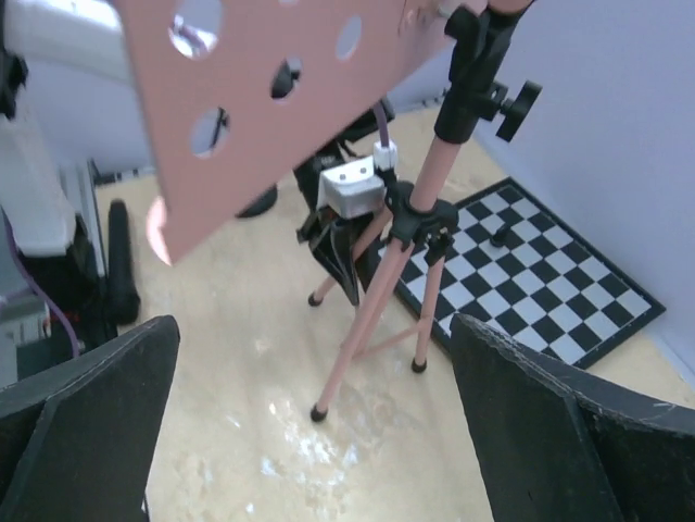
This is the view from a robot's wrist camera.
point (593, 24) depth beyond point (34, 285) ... 12.9 centimetres
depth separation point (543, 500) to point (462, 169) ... 78.8 centimetres
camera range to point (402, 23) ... 24.1 centimetres
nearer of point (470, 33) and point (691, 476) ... Point (691, 476)
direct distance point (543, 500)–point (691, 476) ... 4.0 centimetres
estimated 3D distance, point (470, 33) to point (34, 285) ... 56.4 centimetres
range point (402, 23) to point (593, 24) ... 58.4 centimetres
